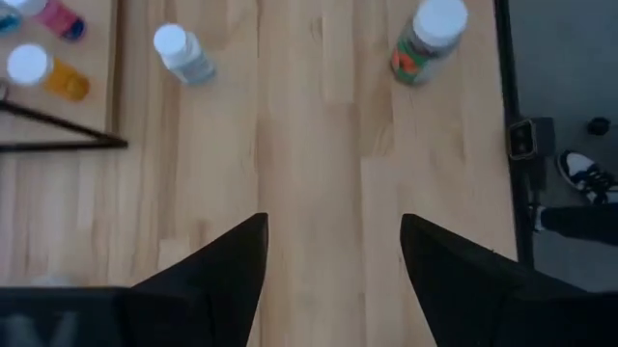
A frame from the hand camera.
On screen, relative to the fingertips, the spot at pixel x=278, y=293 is lower.
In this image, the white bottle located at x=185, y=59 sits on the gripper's left.
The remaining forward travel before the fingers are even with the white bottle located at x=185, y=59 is 0.303 meters.
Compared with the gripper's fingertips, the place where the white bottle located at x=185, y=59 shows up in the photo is higher.
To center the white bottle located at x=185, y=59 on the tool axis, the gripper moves 0.162 meters to the left and 0.061 meters up.
